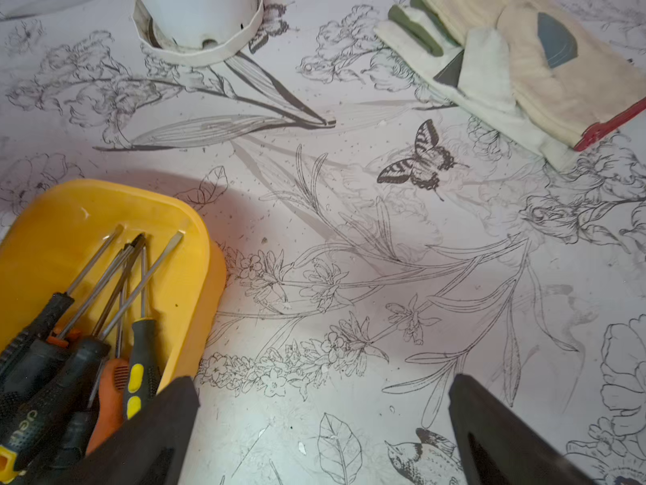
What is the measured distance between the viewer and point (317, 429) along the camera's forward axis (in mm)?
218

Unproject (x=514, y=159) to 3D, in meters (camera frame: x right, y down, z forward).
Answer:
(0.195, -0.079, 0.275)

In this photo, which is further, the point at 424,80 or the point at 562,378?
the point at 424,80

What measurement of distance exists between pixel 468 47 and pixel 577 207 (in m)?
0.186

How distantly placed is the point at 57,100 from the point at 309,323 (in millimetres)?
398

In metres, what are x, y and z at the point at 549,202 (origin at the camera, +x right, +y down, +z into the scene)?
(0.216, -0.036, 0.261)

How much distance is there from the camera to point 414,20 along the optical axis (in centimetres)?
31.4

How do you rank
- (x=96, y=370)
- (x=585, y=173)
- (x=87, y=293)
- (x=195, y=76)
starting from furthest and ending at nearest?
(x=195, y=76) → (x=585, y=173) → (x=87, y=293) → (x=96, y=370)

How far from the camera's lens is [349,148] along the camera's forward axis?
0.948 ft

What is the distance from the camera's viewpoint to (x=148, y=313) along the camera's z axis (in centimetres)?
24.3

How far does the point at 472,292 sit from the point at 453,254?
34 mm

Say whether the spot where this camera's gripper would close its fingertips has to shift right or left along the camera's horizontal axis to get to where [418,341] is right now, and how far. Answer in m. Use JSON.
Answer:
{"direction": "right", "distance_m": 0.081}

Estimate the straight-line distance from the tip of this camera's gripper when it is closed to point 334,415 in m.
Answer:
0.148

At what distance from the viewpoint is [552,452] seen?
0.064 metres

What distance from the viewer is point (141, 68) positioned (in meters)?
0.337

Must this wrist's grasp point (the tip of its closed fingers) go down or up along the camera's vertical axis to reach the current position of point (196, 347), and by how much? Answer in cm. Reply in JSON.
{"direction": "down", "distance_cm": 2.6}

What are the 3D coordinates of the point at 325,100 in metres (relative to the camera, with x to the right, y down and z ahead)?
(0.003, -0.150, 0.308)

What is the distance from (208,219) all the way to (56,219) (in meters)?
0.117

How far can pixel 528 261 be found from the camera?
0.246m

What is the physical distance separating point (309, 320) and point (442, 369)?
0.382ft

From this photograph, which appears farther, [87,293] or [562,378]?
[87,293]

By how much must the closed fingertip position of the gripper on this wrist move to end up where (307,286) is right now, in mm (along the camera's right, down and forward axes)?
(-15, -12, 154)

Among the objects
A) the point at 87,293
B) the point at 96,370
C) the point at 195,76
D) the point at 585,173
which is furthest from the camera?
the point at 195,76

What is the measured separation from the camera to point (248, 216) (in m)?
0.273

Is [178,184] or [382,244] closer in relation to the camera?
[382,244]

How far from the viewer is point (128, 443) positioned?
6.7cm

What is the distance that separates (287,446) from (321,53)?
1.250 feet
